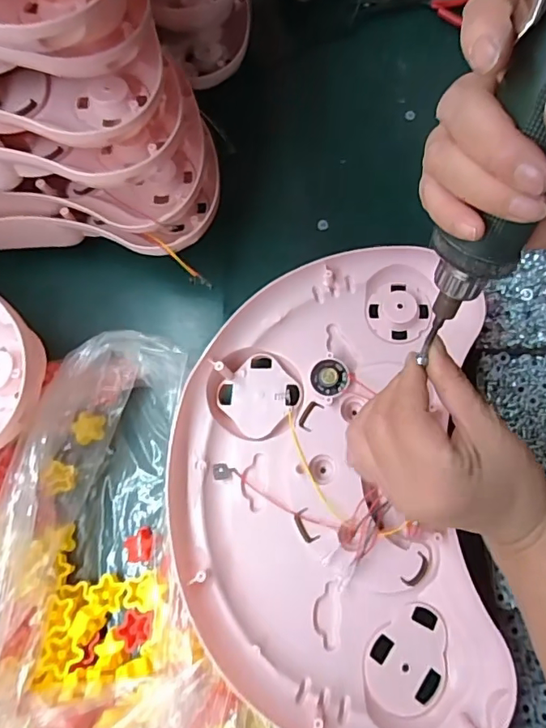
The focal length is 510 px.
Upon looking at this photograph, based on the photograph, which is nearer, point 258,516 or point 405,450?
point 405,450

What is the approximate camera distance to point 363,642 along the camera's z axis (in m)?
0.360

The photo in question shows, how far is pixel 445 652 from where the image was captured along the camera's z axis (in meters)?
0.351

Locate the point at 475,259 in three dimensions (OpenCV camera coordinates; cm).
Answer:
(9.3, -4.8, 21.6)

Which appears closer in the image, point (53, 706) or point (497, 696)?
point (497, 696)

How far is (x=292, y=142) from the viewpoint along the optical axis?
1.838 feet

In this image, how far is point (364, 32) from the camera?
20.80 inches

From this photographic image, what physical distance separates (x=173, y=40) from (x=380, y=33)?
22.4cm

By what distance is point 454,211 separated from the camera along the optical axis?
201 millimetres

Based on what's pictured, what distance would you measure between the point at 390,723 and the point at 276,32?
0.661 metres

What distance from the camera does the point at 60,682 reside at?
39.5cm

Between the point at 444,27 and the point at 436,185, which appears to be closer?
the point at 436,185

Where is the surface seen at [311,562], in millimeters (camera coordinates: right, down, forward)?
(33, 139, 381)

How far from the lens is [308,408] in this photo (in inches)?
15.80

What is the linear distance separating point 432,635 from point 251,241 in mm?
392

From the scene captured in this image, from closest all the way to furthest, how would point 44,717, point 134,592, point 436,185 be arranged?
point 436,185, point 44,717, point 134,592

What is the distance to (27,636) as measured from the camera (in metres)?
0.396

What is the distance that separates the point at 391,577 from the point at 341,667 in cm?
6.4

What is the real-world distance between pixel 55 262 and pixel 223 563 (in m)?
0.312

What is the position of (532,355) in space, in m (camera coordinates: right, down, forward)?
(0.210, -0.008, 0.381)

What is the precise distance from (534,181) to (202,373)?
0.918 feet

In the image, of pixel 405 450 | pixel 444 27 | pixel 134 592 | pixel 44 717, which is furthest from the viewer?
pixel 444 27

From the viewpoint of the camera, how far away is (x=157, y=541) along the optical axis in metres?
0.426
